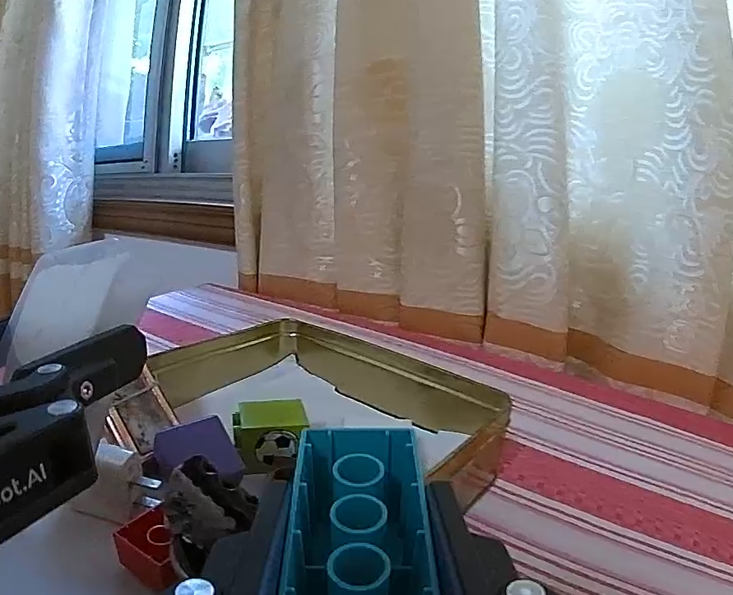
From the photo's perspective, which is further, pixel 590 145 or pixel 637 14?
pixel 590 145

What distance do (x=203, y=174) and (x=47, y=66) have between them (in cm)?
37.2

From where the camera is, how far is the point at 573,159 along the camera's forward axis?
464 millimetres

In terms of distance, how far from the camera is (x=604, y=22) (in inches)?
16.06

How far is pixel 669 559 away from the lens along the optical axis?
0.217m

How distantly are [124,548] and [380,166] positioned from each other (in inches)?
17.54

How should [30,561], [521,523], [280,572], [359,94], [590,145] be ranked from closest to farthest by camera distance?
[280,572], [30,561], [521,523], [590,145], [359,94]

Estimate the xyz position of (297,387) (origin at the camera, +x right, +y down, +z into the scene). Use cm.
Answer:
(-5.1, 6.7, 37.0)

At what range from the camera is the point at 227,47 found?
0.852 metres

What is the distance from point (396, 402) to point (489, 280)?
0.208 metres

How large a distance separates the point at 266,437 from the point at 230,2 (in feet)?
2.904

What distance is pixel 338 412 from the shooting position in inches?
13.54

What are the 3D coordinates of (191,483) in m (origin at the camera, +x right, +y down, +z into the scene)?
(-0.065, 0.068, 0.170)

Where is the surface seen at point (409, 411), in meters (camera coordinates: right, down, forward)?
(0.029, 0.077, 0.337)

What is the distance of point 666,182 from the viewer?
0.380 metres

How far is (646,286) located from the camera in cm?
41.5

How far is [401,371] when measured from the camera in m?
0.339

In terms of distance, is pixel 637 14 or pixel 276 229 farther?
pixel 276 229

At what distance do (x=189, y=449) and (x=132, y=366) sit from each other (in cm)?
11.0

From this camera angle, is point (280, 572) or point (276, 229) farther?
point (276, 229)

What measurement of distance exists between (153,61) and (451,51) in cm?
66.1

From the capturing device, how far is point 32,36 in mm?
706

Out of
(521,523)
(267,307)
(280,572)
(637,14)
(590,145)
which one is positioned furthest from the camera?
(267,307)
